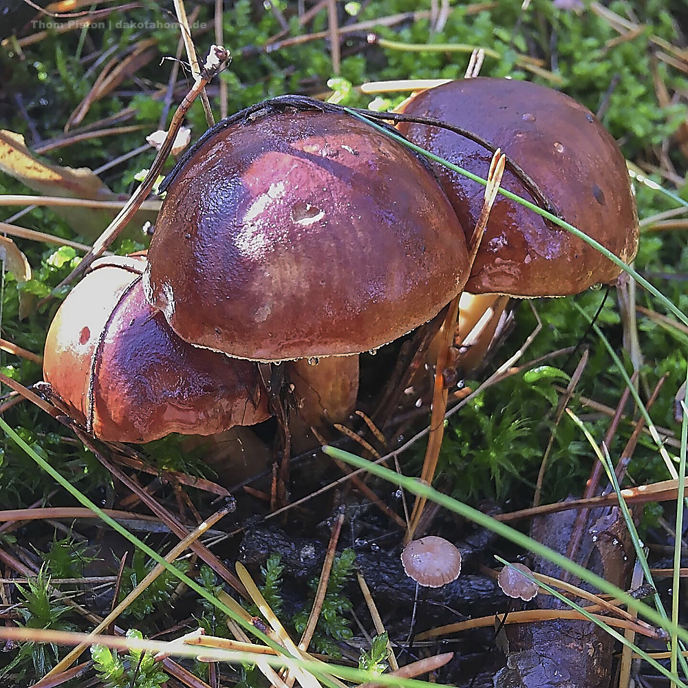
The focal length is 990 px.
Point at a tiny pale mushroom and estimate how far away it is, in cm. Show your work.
Location: (431, 561)
Endpoints: (401, 554), (460, 567)
Size in pixels = √((460 − 401)² + (567 − 554)²) = 60 px
True size ≈ 1.1 cm
Depth = focal length × true size / size in pixels = 990 × 1.1 / 60 = 18.1 cm
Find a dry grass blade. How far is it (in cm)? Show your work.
Location: (448, 341)
Endpoints: (406, 542), (497, 148)
Size in pixels = √((497 − 406)² + (542 − 148)²) = 404 px
True size ≈ 8.4 cm
Depth = focal length × true size / size in pixels = 990 × 8.4 / 404 = 20.6 cm
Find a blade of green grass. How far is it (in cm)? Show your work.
Location: (633, 393)
Endpoints: (574, 301), (677, 479)
Size in pixels = √((677 − 574)² + (479 − 301)²) = 206 px
True size ≈ 4.1 cm
Depth = focal length × true size / size in pixels = 990 × 4.1 / 206 = 19.7 cm
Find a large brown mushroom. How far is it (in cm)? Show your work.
Location: (303, 245)
Endpoints: (155, 234), (466, 256)
Size in pixels = √((466 − 155)² + (256 − 234)²) = 312 px
True size ≈ 5.4 cm
Depth = focal length × true size / size in pixels = 990 × 5.4 / 312 = 17.1 cm
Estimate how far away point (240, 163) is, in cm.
17.6
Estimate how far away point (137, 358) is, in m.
0.190
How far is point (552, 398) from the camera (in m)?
0.234
